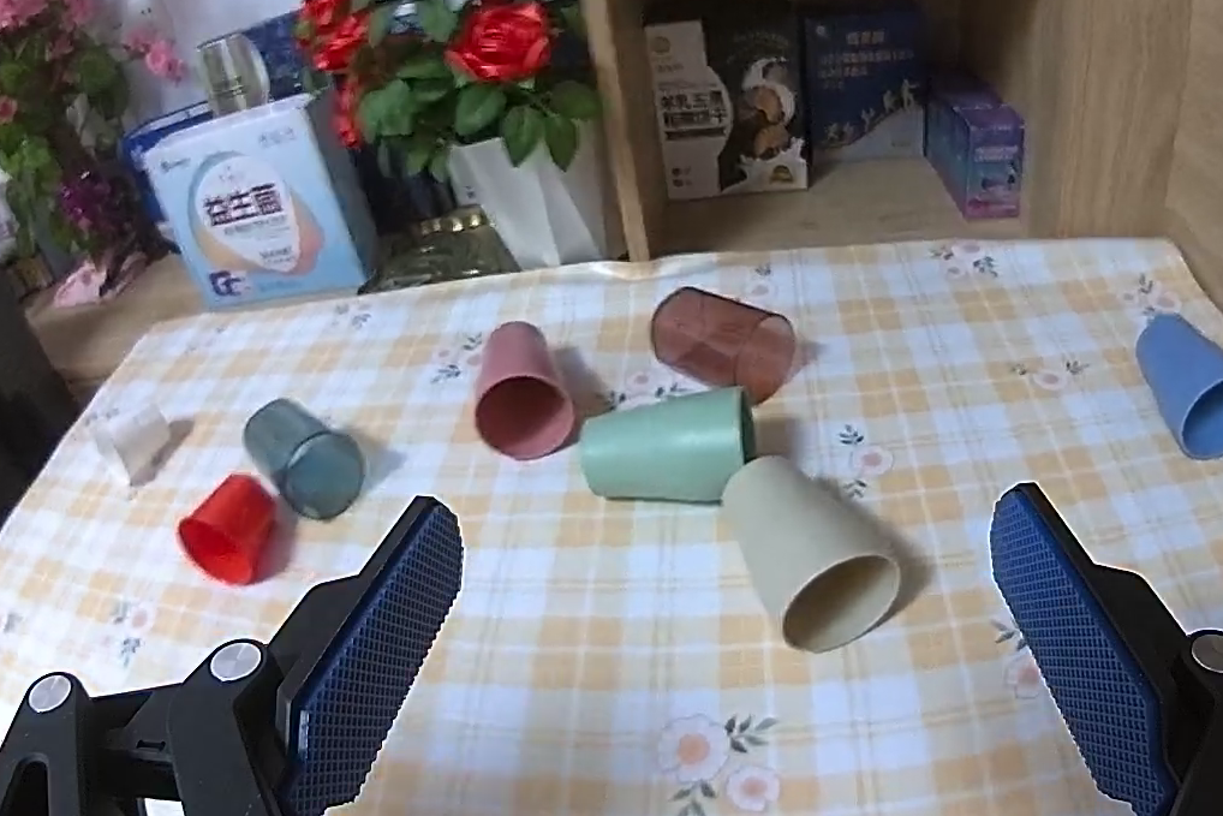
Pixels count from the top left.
**Question:** Would the beige cup @ (822, 567) be in the half of this photo touching the neighbouring image if the neighbour went on the right?
A: yes B: no
**Answer:** A

**Question:** To tow the beige cup @ (822, 567) further from the centre of the photo, which side of it should the rope be tied to, left or right?
A: right B: left
**Answer:** A

